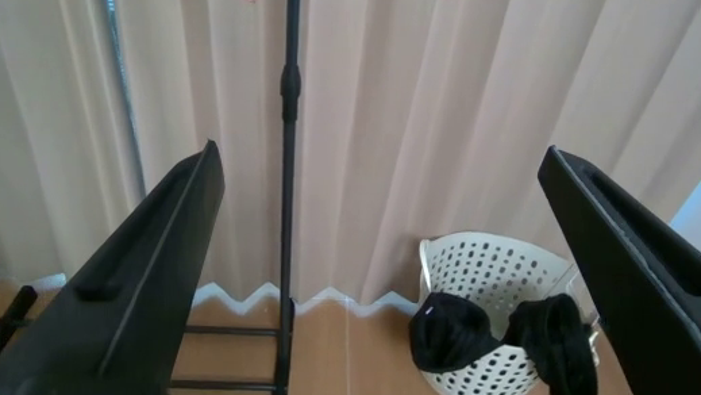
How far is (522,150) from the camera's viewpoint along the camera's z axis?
3.490ft

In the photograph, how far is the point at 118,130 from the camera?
971 mm

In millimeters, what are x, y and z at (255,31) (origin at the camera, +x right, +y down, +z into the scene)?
(-197, -345, 904)

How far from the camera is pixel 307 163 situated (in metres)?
1.035

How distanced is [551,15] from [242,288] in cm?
106.6

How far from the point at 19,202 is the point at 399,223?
1.001m

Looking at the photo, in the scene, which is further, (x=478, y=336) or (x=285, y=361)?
(x=285, y=361)

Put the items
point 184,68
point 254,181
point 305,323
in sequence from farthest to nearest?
point 305,323, point 254,181, point 184,68

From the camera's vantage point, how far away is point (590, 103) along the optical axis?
38.38 inches

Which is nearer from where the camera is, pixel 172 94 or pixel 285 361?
pixel 172 94

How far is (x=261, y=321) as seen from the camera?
133.6 cm

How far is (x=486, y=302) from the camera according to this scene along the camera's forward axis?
1.378 metres

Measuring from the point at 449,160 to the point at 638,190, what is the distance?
1.719 feet

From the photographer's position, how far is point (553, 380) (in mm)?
927

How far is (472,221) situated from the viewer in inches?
48.16

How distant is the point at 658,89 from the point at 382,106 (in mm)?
604

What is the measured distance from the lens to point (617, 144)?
1043mm

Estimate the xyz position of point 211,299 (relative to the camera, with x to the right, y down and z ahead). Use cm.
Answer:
(-43.2, 31.5, 137.3)

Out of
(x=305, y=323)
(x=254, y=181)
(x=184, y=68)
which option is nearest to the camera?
(x=184, y=68)

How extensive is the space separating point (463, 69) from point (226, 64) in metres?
0.501

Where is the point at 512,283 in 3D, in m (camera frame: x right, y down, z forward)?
(0.479, 0.253, 1.312)

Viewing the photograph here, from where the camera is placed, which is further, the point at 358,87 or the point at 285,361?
the point at 285,361

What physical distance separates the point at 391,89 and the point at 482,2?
0.249m
